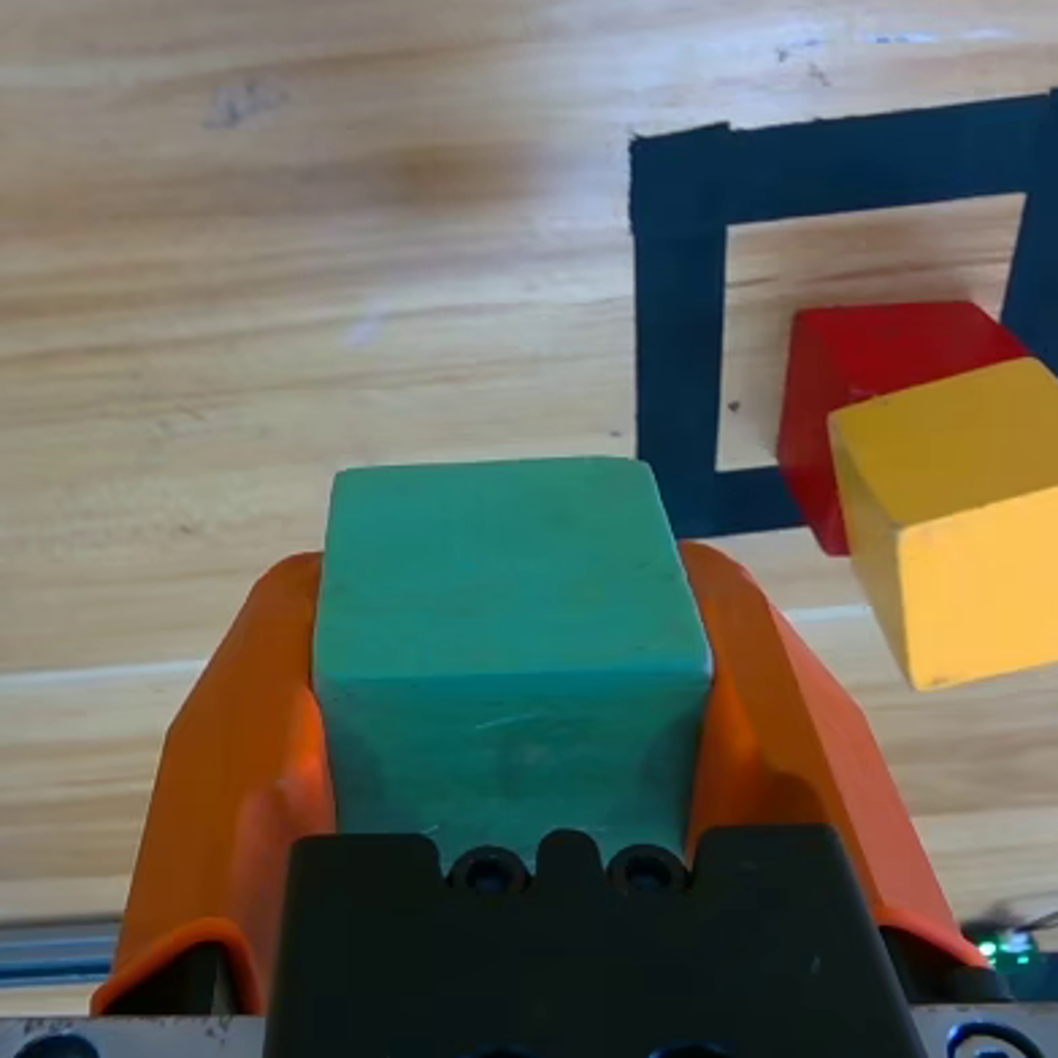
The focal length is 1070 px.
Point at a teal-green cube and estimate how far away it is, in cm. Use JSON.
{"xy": [507, 639], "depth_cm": 11.0}
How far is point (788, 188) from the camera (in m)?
0.220
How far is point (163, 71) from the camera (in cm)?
20.8
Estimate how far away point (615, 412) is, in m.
0.252
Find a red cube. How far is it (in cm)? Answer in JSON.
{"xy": [851, 355], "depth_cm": 21.8}
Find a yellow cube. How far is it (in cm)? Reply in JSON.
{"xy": [989, 499], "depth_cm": 17.3}
